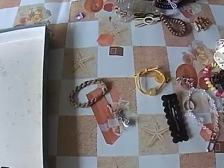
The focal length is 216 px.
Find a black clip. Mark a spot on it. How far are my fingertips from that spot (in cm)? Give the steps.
Where the fingertips would meet: pixel (106, 162), depth ~ 13.1 cm
Black clip: pixel (176, 122), depth ~ 33.1 cm
Forward = object depth - fingertip depth = 33.1 - 13.1 = 20.0 cm
Right of the fingertips ~ 11.1 cm
Down from the fingertips ~ -1.1 cm
Distance = sqrt(forward**2 + right**2 + down**2) = sqrt(20.0**2 + 11.1**2 + (-1.1)**2) = 22.9 cm
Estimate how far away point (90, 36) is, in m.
0.397
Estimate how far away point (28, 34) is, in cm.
38.6
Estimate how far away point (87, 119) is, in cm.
34.3
